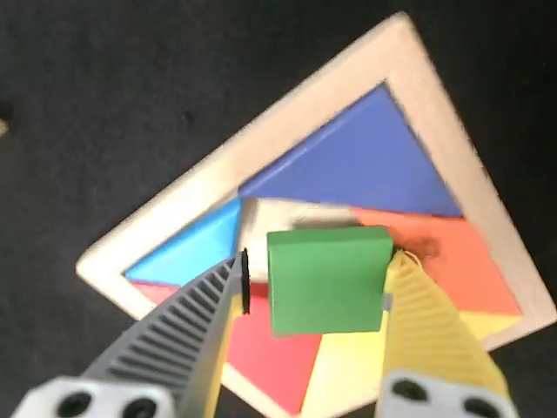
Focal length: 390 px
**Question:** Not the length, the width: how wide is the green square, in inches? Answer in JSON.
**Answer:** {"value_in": 1.4}

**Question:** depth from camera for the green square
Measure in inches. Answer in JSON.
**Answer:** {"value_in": 4.8}

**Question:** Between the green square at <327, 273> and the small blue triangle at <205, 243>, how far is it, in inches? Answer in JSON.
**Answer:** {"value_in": 1.5}

